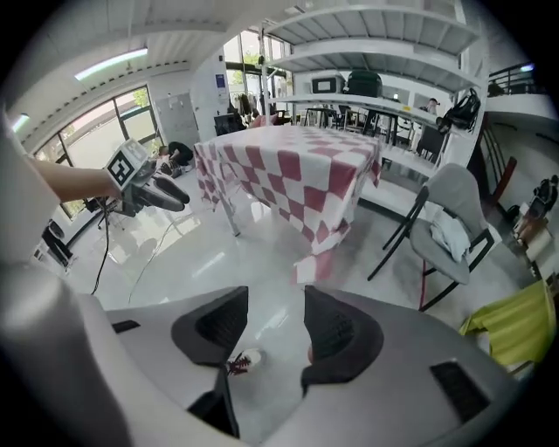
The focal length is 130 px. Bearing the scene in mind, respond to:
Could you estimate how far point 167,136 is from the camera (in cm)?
231.8

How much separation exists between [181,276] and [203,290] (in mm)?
252

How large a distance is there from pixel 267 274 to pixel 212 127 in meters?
4.237

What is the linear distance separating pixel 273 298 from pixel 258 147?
0.788 metres

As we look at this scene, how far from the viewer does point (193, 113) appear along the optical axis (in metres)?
2.507

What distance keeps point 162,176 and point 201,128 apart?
13.305ft

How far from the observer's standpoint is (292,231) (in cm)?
111.8

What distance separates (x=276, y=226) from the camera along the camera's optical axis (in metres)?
1.174

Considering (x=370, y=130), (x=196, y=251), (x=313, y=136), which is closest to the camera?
(x=313, y=136)

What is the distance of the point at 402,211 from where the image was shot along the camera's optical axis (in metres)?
0.978

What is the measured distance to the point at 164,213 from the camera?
1473mm

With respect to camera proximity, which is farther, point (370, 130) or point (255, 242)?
point (370, 130)

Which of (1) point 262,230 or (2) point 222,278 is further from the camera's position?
(1) point 262,230

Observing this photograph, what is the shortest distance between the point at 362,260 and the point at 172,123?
14.582 feet

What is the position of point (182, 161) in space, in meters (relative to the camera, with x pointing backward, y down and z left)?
(-2.454, -1.381, 2.192)

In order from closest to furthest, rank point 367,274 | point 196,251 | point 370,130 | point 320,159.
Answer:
point 320,159 → point 367,274 → point 196,251 → point 370,130

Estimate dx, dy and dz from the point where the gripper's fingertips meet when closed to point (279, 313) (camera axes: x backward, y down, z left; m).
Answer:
(-0.568, 0.482, -0.005)

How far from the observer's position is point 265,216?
1270mm

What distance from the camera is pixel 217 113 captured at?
3.203 meters

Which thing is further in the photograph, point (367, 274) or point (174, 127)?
point (174, 127)

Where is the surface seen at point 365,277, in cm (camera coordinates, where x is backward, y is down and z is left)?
(-78.8, 38.8, -60.1)

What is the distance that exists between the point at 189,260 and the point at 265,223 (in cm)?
73.0

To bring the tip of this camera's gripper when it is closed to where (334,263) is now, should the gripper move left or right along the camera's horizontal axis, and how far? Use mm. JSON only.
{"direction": "right", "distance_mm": 408}

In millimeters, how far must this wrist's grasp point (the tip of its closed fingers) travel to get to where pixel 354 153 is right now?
344

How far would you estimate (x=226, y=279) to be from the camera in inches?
33.08

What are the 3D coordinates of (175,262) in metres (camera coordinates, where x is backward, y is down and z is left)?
(-0.942, 0.352, 0.903)

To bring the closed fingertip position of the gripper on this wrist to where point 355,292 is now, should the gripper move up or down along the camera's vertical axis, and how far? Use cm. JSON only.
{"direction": "down", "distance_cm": 40.8}
